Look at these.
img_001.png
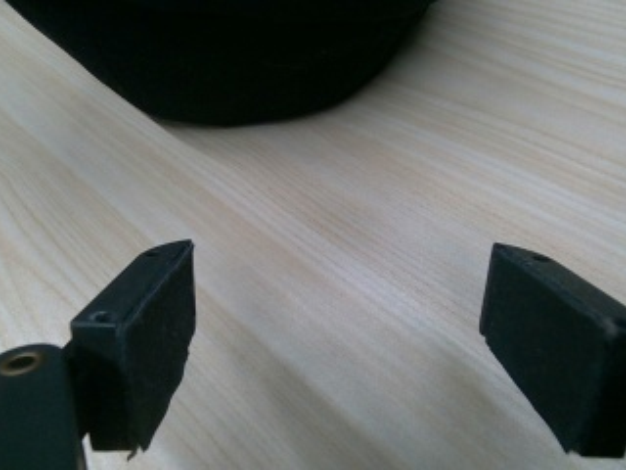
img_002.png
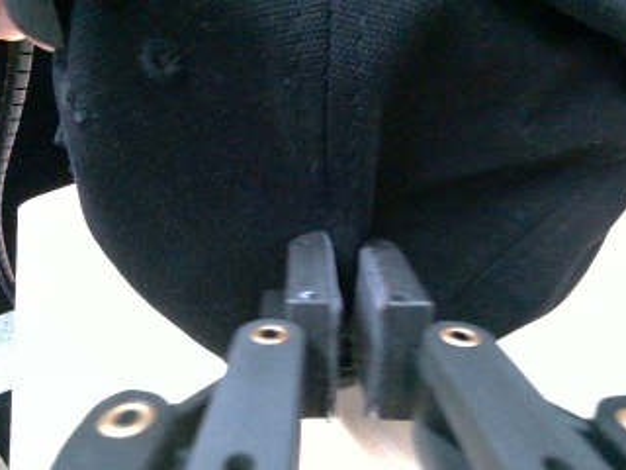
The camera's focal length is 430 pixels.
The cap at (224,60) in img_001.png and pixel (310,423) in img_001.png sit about 121 mm from each other.
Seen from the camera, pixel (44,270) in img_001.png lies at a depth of 145 mm.
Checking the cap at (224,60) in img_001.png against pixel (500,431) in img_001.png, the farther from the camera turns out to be the cap at (224,60) in img_001.png.
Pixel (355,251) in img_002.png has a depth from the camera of 100 mm.
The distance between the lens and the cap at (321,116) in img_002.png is 89 mm.
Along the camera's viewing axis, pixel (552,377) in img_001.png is 75 mm out.
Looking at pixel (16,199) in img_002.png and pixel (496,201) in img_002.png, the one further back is pixel (16,199) in img_002.png.
